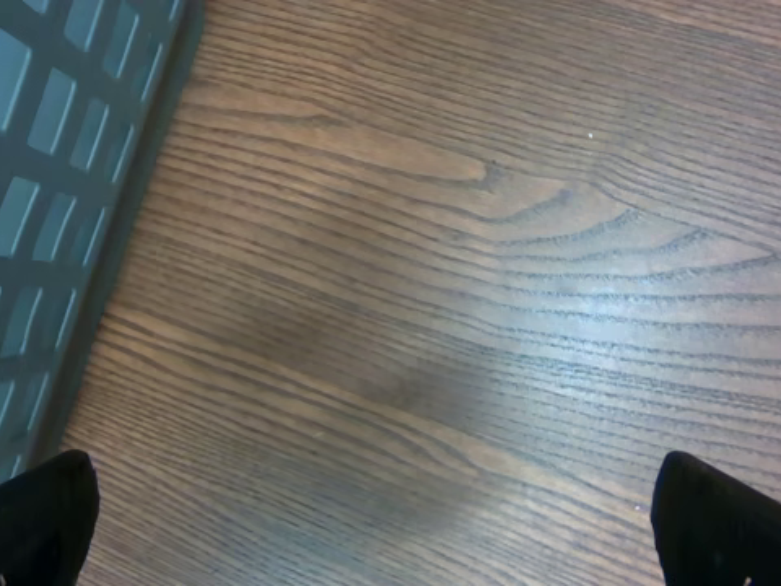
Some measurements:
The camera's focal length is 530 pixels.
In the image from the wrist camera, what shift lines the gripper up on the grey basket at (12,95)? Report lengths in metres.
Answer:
0.10 meters left, then 0.06 meters up
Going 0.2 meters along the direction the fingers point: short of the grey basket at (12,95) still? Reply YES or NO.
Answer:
NO
